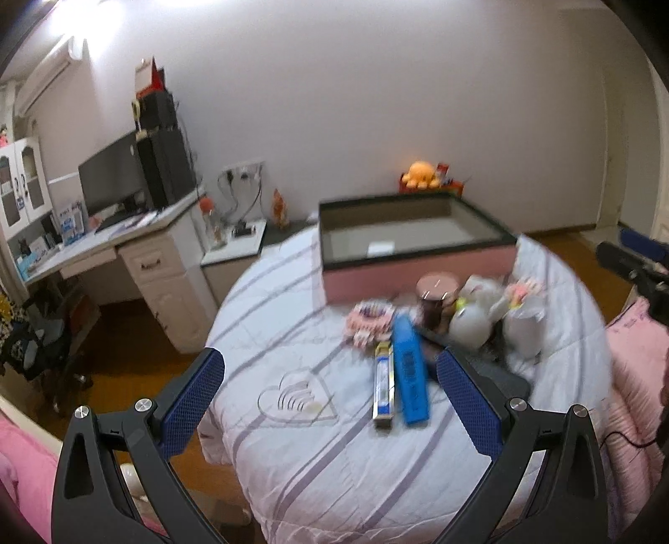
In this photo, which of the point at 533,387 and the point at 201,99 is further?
the point at 201,99

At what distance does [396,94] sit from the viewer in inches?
44.33

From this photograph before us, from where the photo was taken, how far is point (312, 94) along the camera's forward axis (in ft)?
3.595

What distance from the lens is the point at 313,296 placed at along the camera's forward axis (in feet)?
1.092

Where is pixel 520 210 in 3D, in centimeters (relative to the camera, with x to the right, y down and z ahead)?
(151.5, -51.1, 157.4)

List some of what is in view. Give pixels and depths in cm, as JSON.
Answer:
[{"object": "narrow silver-and-yellow box", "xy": [384, 389], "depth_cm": 19.5}, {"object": "pink lid", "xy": [437, 284], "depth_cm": 24.6}, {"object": "blue case", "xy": [412, 377], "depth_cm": 19.3}, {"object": "bed", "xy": [293, 460], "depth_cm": 16.0}]

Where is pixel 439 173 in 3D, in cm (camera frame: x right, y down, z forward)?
(65.9, -60.4, 134.9)

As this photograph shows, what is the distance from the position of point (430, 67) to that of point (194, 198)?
1.497m

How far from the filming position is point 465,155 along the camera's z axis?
1.337 metres

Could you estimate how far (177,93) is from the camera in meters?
0.957

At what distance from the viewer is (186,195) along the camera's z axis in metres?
1.101

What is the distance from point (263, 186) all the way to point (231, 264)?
19.51 inches

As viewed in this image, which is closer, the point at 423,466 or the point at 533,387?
the point at 423,466

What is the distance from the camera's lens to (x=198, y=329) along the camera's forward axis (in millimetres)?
1138

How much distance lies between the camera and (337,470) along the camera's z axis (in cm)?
15.0

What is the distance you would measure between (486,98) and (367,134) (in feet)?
2.909

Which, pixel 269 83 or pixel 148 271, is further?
pixel 269 83

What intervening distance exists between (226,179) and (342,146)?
0.657 m
